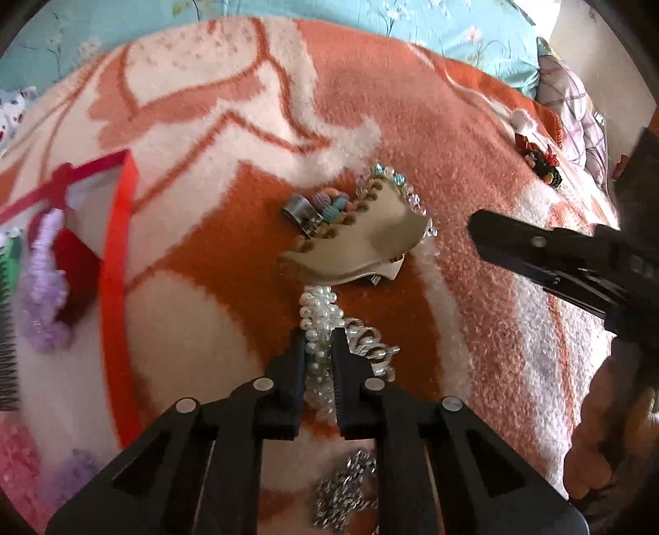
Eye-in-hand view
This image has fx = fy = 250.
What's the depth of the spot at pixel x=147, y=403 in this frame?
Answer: 3.8 inches
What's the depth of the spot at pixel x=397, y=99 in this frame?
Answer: 9.8 inches
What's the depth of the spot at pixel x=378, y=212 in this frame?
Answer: 5.8 inches
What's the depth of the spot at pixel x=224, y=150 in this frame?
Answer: 7.3 inches
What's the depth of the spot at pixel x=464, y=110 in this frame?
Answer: 10.4 inches
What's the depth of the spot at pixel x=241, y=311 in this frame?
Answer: 5.3 inches
